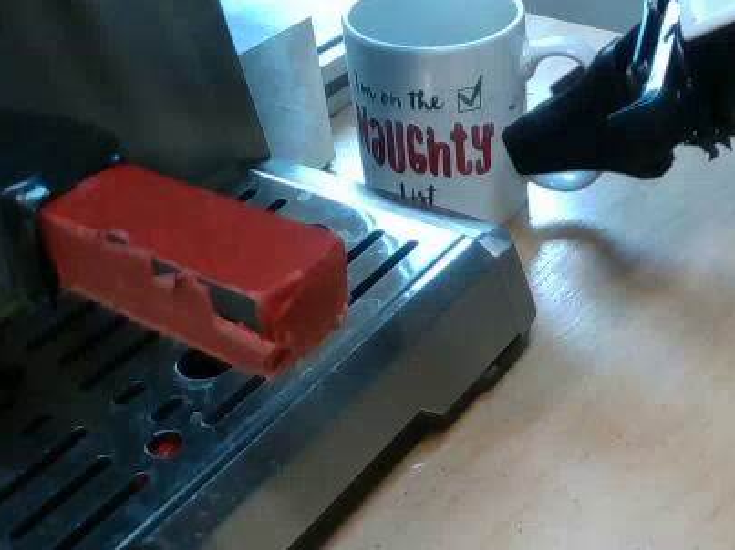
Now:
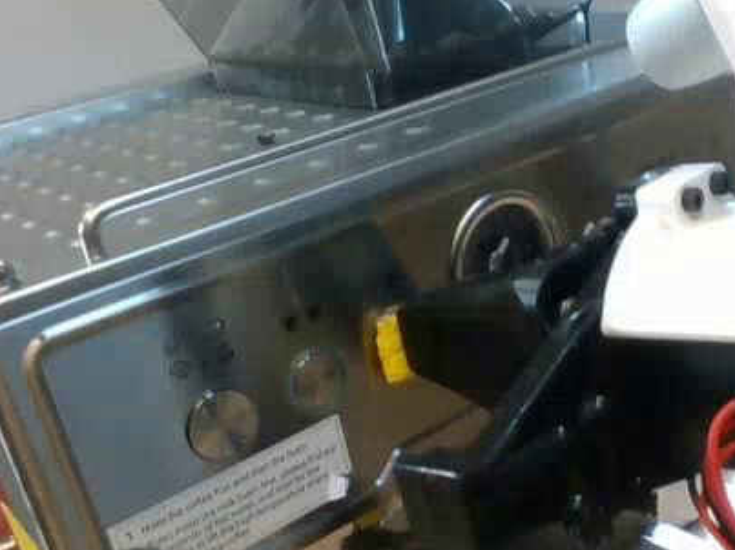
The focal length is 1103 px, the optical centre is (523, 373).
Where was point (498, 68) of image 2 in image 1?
out of view
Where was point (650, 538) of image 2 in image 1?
[261, 172]
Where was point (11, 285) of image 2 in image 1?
out of view
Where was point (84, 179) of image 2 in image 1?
out of view
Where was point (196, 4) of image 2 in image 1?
out of view
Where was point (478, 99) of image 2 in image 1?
out of view
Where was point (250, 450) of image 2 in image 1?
out of view
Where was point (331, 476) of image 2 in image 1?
out of view
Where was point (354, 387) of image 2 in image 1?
out of view
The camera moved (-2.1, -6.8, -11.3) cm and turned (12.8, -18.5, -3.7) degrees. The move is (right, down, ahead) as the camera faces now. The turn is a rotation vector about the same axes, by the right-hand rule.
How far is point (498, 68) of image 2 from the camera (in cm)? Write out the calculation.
Match in image 1: out of view, so can't triangulate
Estimated depth: about 40.6 cm
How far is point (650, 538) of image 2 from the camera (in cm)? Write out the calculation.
Match in image 1: (261, 172)
Lens distortion: small
With the camera's turn undone = (261, 172) rotated by (-12.8, 18.5, 3.7) degrees = (630, 420)
Parallax in y = 420 - 538 = -118 px
Pixels from centre = 420 - 373 = 47 px
Depth = (focal length * move down - pixels from centre * move ahead) / parallax = (1103 * (-6.8) - 47 * (-11.3)) / (-118) = (-7500.4 - (-531.1)) / (-118) = -6969.3 / (-118) = 59.1 cm
